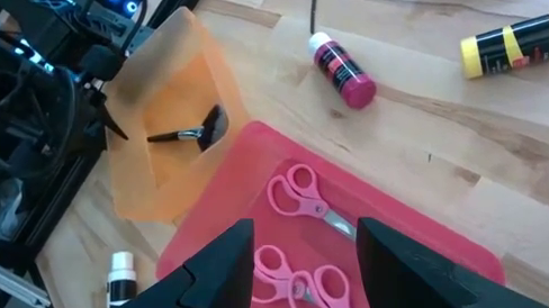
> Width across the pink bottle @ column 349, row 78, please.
About 2.9 cm
